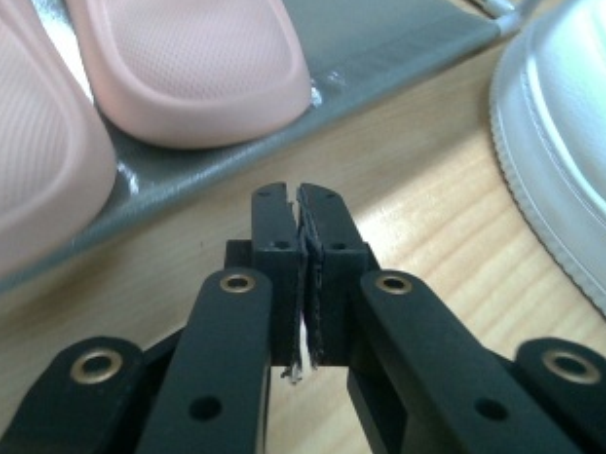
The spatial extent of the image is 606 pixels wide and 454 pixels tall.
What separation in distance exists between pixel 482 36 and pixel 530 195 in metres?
0.116

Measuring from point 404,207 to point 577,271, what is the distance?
0.073 metres

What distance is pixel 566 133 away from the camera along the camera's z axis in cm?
18.0

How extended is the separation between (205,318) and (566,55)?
198 mm

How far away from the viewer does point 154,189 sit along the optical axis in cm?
15.3

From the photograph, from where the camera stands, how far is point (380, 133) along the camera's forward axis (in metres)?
0.204

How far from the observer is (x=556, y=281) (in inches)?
7.14

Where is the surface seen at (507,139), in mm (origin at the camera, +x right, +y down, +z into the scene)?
(94, -41, 204)

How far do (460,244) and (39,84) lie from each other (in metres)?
0.167

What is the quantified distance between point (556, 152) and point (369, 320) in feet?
0.496

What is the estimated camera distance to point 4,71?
131mm

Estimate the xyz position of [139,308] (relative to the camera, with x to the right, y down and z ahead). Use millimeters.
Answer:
(-54, 27, 135)

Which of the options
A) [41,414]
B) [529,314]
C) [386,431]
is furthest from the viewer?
[529,314]

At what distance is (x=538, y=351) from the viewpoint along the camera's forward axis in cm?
6.2

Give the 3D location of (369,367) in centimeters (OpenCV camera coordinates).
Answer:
(1.2, 2.5, 7.7)

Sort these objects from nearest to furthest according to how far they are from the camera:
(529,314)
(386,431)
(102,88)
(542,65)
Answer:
1. (386,431)
2. (102,88)
3. (529,314)
4. (542,65)

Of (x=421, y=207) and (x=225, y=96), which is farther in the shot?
(x=421, y=207)

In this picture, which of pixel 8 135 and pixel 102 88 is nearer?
pixel 8 135

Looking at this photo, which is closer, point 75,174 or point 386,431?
point 386,431

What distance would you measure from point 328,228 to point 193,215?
0.085 meters

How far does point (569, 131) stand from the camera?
0.178 meters

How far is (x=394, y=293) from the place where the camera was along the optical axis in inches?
2.84

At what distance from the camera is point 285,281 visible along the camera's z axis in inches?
3.16
